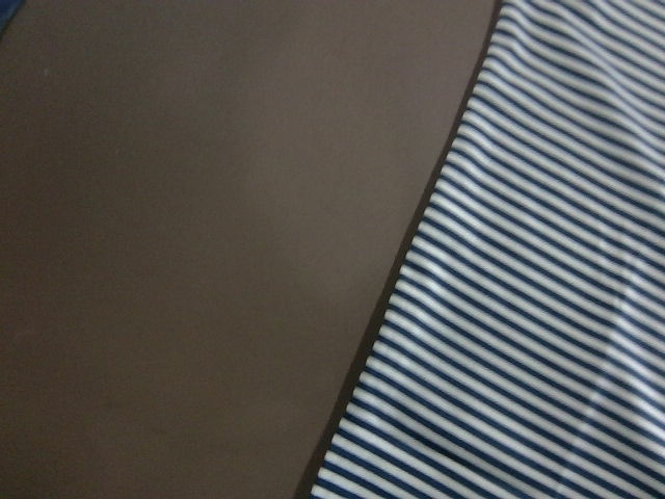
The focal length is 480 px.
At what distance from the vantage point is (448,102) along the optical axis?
0.195 metres

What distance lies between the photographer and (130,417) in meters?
0.180

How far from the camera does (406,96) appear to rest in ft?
0.635

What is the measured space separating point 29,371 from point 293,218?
0.115 m

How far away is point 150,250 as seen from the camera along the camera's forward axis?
18.7cm

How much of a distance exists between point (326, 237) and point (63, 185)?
0.105 m

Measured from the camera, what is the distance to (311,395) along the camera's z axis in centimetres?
18.2

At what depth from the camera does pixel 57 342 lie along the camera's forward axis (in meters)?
0.183

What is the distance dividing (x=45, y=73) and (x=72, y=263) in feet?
0.253

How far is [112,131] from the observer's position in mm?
190

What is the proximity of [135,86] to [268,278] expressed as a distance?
0.305ft

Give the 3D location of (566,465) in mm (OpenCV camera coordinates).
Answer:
(91, 83, 188)

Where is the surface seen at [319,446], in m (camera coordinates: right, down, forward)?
(-0.005, 0.072, 0.181)

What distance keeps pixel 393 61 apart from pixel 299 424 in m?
0.147

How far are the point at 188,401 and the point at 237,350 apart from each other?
0.085 feet

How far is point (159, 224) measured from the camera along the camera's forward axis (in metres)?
0.188

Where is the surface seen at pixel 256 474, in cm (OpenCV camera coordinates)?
(-2.8, 8.2, 17.9)

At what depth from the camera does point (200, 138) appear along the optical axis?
191 mm
